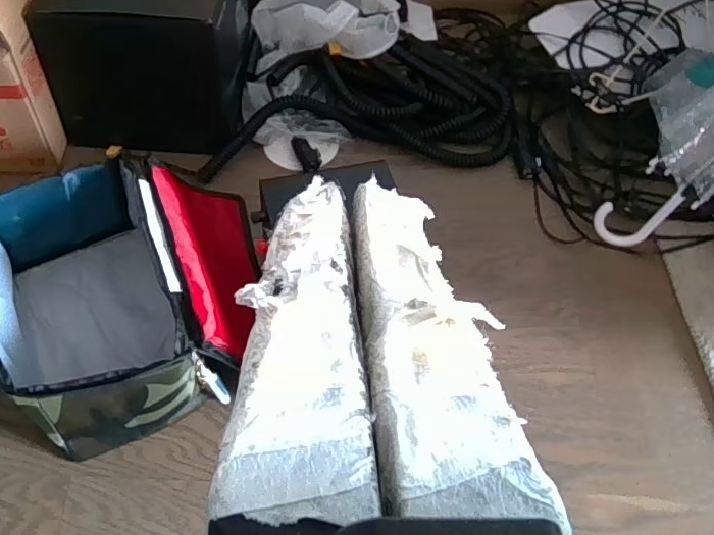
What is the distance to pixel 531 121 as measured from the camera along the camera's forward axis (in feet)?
3.450

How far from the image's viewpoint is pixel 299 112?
3.341 feet

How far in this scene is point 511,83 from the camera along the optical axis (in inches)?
43.20

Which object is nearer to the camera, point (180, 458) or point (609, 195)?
point (180, 458)

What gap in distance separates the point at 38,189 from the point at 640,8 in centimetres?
99.2

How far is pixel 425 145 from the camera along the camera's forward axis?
3.286 ft

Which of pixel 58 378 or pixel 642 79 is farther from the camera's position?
pixel 642 79

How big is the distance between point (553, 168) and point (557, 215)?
81 millimetres

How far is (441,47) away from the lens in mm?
1156

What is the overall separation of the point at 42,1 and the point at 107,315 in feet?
1.357

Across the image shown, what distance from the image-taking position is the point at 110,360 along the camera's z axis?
2.558ft

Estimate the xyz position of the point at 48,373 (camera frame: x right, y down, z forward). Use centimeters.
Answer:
(-37.5, 12.9, 76.3)

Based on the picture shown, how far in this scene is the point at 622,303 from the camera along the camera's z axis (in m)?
0.888

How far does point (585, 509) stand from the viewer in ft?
2.406

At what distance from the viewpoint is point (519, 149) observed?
100.8cm

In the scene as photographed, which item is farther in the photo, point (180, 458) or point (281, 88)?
point (281, 88)

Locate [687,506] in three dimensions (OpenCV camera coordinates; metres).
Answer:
(0.352, 0.257, 0.746)

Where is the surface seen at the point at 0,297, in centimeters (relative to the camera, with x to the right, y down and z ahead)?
(-40.1, 3.4, 69.9)

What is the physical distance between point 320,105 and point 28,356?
0.551 metres

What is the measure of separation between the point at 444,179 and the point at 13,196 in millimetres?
596

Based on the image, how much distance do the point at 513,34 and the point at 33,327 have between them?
0.933 m
